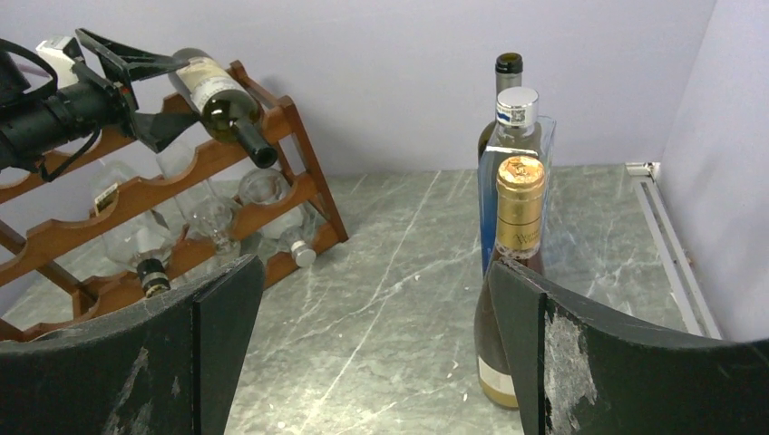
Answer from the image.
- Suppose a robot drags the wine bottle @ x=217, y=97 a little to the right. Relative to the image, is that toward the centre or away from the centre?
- toward the centre
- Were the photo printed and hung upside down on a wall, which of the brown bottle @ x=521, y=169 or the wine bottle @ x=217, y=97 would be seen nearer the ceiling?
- the brown bottle
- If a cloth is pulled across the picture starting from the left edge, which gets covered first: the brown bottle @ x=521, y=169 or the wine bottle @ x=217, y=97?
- the wine bottle
